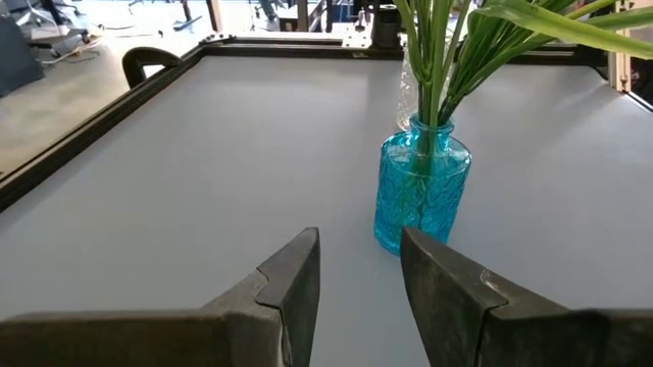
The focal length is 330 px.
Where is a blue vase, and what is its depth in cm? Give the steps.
Position in the image: (424, 157)
Edges: (378, 181), (462, 189)
Size in pixels = √((462 − 378)² + (189 − 181)²) = 84 px
Actual size ≈ 6.1 cm
Distance = focal length × actual size / size in pixels = 330 × 6.1 / 84 = 24.0 cm
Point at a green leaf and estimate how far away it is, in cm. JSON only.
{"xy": [532, 16], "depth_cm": 10.7}
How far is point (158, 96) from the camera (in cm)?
51.7
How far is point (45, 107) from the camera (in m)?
2.25
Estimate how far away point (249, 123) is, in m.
0.45
